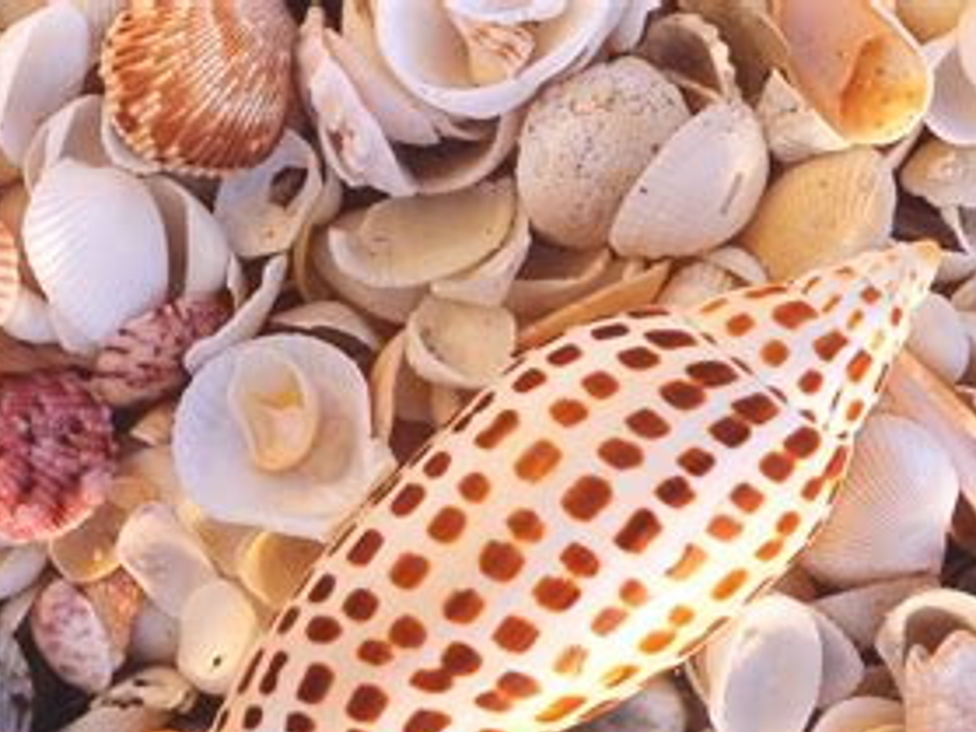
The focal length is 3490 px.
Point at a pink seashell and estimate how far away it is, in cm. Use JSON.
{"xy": [22, 453], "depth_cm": 38.5}
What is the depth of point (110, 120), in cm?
39.1
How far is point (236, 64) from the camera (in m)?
0.388
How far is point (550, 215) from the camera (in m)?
0.391
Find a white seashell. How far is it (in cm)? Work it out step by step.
Pixel: (278, 436)
Endpoints: (176, 415), (390, 464)
Apparent size = √((390 − 176)² + (464 − 415)²) = 220 px
True size ≈ 2.4 cm
Depth = focal length × true size / apparent size = 3490 × 2.4 / 220 = 38.1 cm
